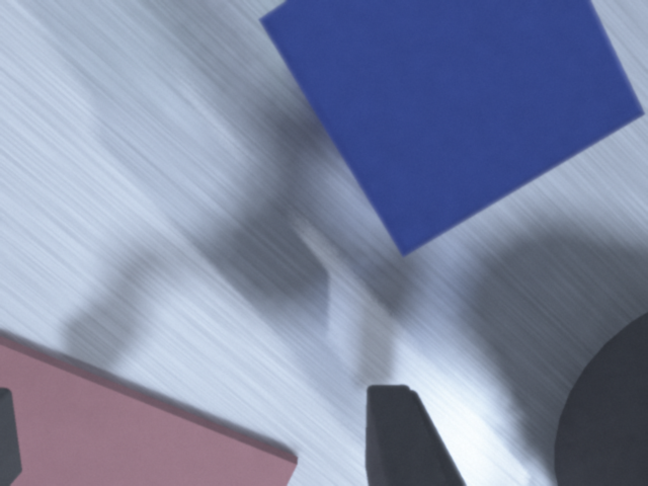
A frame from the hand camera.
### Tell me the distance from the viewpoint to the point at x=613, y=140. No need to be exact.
That's 12 centimeters.

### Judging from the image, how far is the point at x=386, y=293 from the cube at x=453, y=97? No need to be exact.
It's about 6 centimeters.

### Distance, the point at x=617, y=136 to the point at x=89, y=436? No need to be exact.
Roughly 15 centimeters.

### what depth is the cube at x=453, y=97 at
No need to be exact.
Maybe 7 centimeters.

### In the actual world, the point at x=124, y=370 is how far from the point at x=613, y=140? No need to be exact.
Around 13 centimeters, point to point.

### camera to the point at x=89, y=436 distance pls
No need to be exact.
The depth is 13 centimeters.

